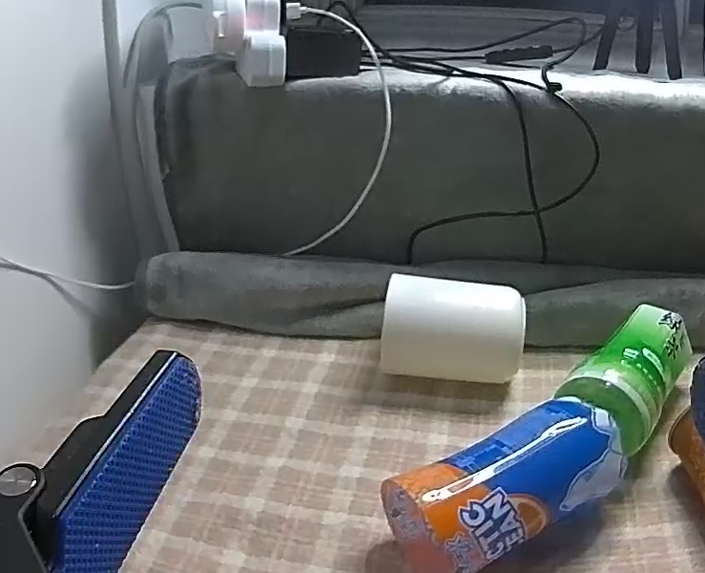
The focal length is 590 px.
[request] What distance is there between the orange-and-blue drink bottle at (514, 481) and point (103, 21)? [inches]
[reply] 19.2
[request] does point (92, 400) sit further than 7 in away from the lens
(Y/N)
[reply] Y.
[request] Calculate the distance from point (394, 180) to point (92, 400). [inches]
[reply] 11.6
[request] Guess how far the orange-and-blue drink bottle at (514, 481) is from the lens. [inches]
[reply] 10.4
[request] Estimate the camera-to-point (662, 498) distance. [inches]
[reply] 11.8
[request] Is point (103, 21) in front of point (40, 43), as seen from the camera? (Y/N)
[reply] N.
